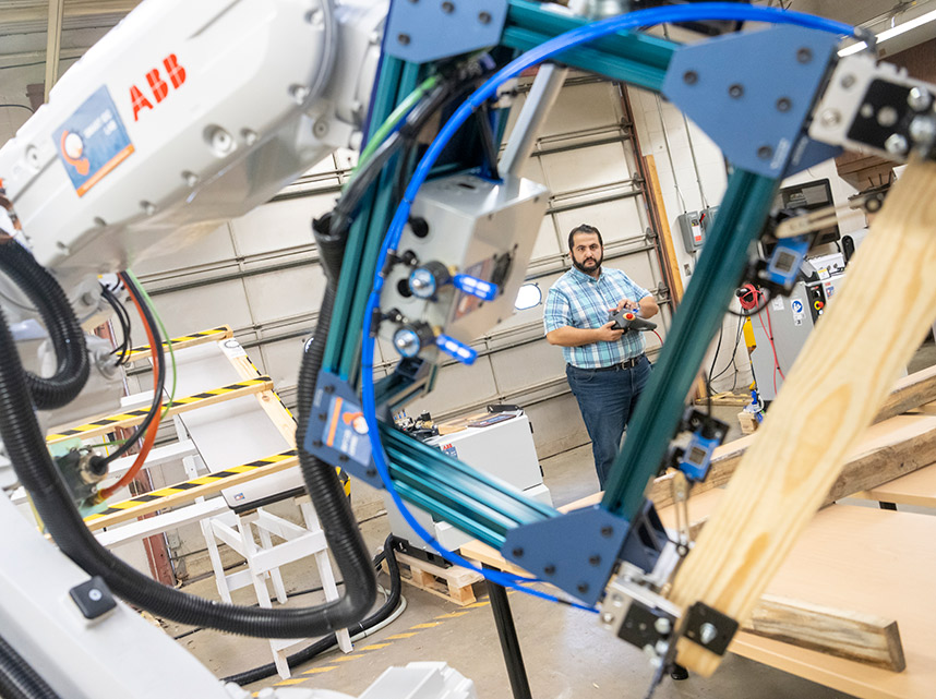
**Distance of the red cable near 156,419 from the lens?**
In this image, the depth of the red cable near 156,419 is roughly 260.2 cm.

